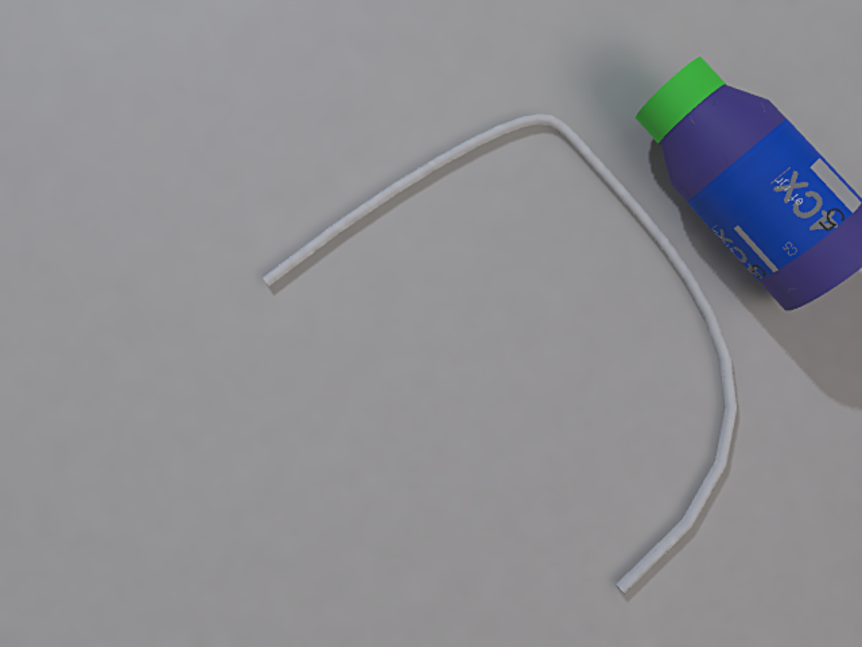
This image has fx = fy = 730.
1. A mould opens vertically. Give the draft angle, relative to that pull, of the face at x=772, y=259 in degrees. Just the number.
25
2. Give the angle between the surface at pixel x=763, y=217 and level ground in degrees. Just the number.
45
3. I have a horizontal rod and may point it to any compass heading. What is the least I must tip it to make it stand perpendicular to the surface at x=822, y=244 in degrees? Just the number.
66
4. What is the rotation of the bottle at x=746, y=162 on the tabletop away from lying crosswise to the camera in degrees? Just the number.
50
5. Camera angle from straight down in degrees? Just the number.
8
